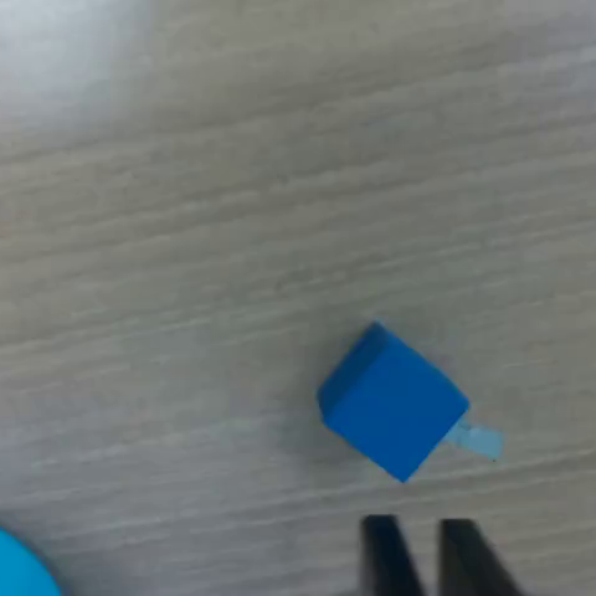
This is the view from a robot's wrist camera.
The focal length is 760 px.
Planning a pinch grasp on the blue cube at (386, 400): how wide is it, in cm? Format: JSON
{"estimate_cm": 3.2}
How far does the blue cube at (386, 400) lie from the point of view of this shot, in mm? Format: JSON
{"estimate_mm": 180}
